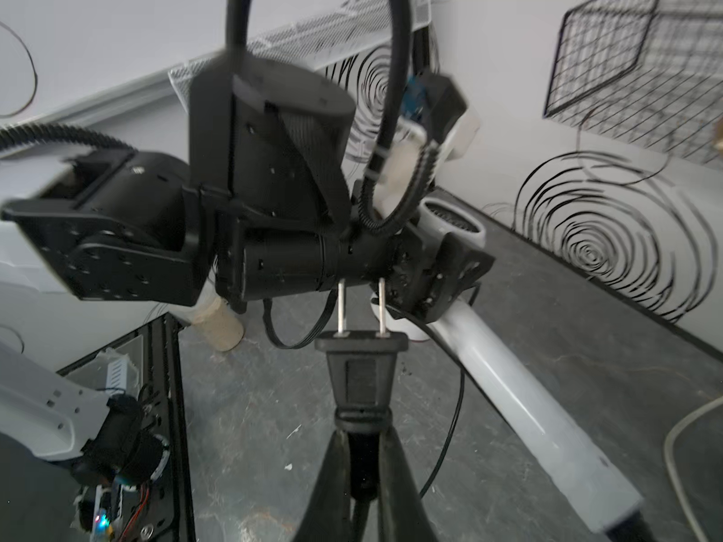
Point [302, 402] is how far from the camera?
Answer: About 19.4in.
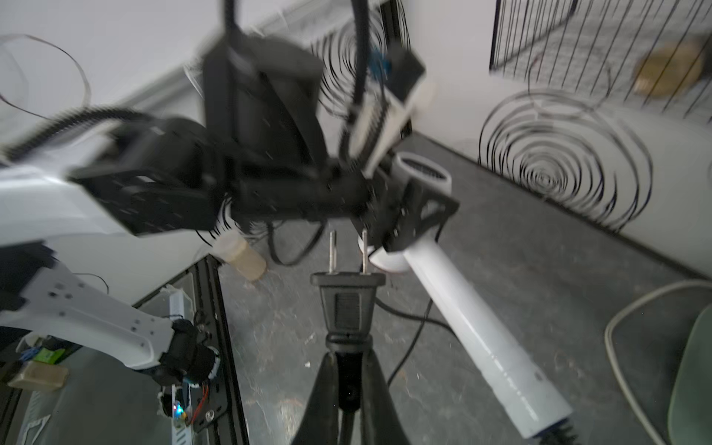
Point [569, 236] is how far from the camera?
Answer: About 18.3in.
